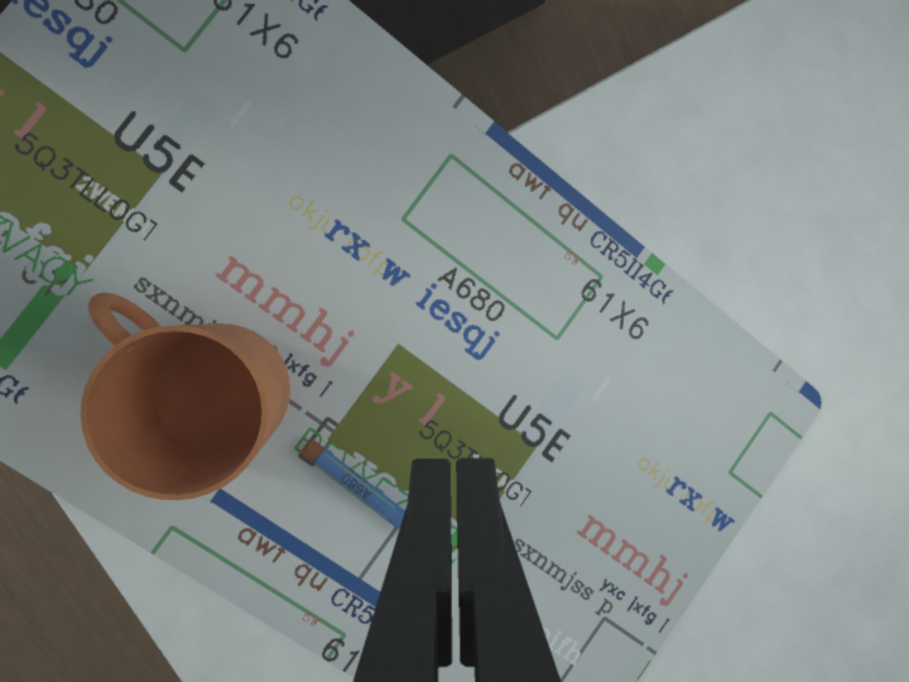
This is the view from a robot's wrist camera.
Query: Say whether the arm needs to shift left or right to align with the mug.
Result: From what I can see, left.
Query: Say whether the arm needs to shift left or right to align with the marker.
Result: From what I can see, left.
Query: Say whether the arm needs to shift left or right to align with the spot at pixel (173, 291).
Result: From what I can see, left.
Query: Say whether the arm needs to shift left or right to align with the spot at pixel (713, 505).
Result: From what I can see, right.
Query: Say whether the arm needs to shift left or right to align with the spot at pixel (590, 183).
Result: From what I can see, right.
Query: What forward advance puts the fingertips level with the marker?
Result: About 25.9 cm, forward only.
Query: How far does the spot at pixel (173, 291) lie from the point of view of this shot?
Result: Depth: 38.7 cm.
Query: how far do the fingers have to go forward to get to the spot at pixel (590, 183)
Result: Still 36.7 cm.
